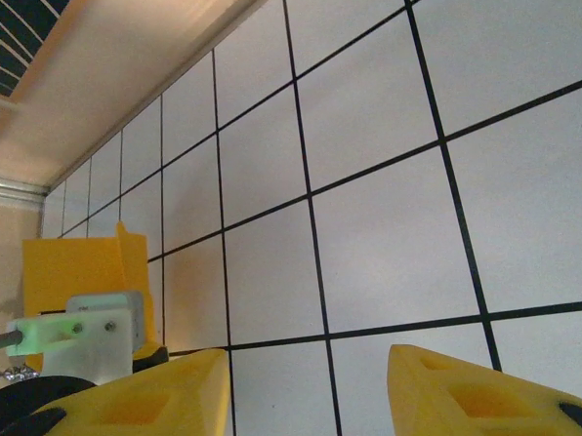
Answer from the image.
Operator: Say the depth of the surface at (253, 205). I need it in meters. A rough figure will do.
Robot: 0.32 m
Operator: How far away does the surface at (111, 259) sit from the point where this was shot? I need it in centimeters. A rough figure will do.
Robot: 31 cm
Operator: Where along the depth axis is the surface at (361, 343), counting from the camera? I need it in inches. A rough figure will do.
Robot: 9 in
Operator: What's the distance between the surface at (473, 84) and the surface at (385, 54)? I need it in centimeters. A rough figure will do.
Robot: 7 cm
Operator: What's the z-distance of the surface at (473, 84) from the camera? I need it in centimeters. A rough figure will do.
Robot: 21 cm
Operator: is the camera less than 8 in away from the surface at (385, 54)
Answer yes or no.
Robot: no
